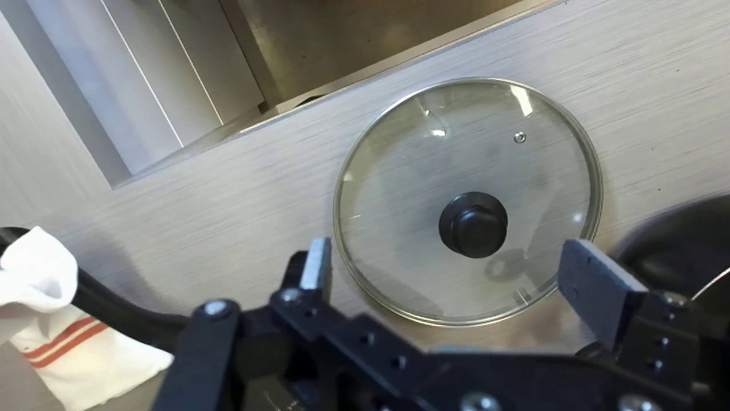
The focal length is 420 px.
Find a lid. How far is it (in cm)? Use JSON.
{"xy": [467, 193], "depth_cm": 36.5}
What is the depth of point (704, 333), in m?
0.102
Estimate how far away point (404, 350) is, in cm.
8.7
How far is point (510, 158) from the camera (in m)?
0.385
